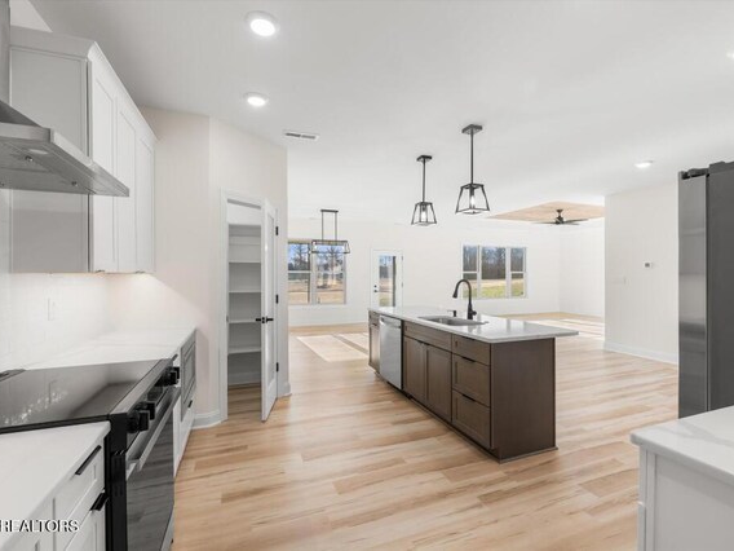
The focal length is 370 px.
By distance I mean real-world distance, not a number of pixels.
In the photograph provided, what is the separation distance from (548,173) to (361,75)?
364 cm

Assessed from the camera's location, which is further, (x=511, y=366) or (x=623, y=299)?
(x=623, y=299)

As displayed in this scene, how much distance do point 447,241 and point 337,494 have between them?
9179 mm

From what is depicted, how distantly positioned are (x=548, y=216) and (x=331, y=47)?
8.03m

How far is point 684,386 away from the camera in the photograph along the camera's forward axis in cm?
142

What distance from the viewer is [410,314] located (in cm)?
409

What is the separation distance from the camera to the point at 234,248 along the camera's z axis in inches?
184

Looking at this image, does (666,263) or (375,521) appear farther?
(666,263)

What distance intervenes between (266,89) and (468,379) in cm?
277

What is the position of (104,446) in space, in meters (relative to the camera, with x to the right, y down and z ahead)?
(-0.82, 0.54, 1.17)

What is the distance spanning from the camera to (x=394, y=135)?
12.5ft

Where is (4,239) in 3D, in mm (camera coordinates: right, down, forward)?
(-1755, -172, 1814)

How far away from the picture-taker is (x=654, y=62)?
244 centimetres

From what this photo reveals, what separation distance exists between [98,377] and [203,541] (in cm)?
102

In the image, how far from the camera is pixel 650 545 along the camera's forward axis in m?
0.96

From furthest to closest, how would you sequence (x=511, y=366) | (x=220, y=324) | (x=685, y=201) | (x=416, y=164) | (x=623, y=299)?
1. (x=623, y=299)
2. (x=416, y=164)
3. (x=220, y=324)
4. (x=511, y=366)
5. (x=685, y=201)

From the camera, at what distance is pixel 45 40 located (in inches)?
71.4

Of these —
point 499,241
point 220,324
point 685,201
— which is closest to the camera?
point 685,201

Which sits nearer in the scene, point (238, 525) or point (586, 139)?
point (238, 525)

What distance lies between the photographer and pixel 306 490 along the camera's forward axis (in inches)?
92.8

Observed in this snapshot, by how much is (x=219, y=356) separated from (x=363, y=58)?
2.74 m

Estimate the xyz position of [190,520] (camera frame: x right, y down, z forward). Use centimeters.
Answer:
(-99, 137, 208)

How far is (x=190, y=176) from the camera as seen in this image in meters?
3.34
